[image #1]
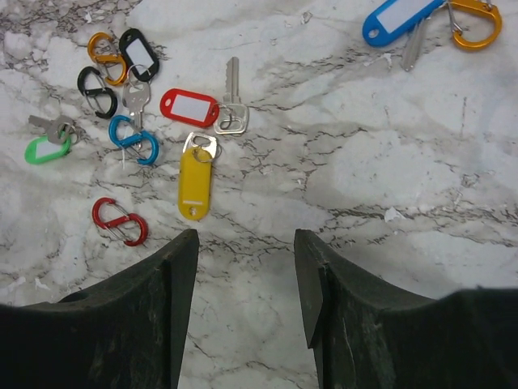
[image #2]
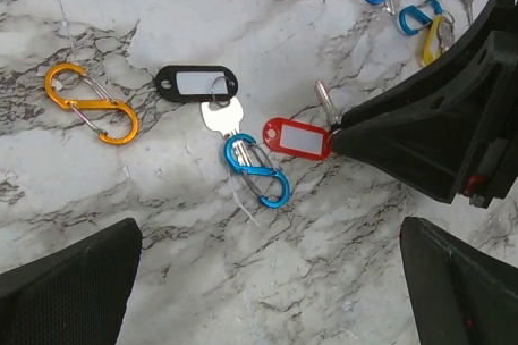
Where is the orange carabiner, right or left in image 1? left
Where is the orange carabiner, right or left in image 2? left
